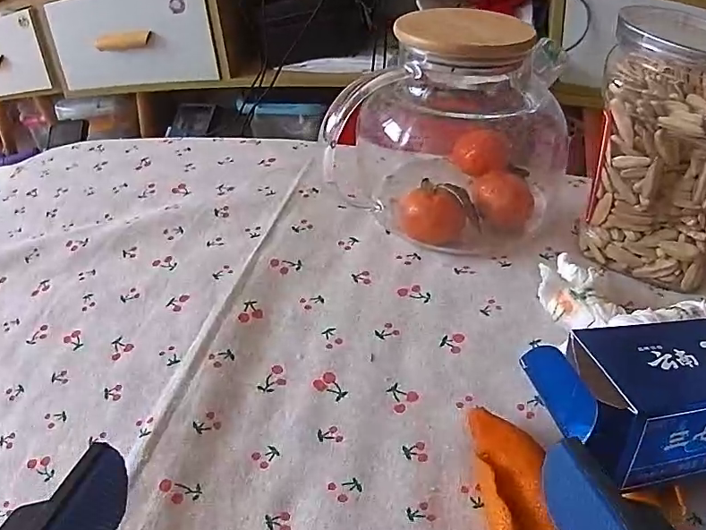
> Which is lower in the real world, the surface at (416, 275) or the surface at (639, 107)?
the surface at (416, 275)
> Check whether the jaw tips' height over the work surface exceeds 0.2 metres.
no
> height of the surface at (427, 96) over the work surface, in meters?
~0.091 metres
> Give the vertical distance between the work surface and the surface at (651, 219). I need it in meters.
~0.041 metres
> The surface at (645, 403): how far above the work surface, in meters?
~0.063 metres
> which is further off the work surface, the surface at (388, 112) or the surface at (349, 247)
the surface at (388, 112)
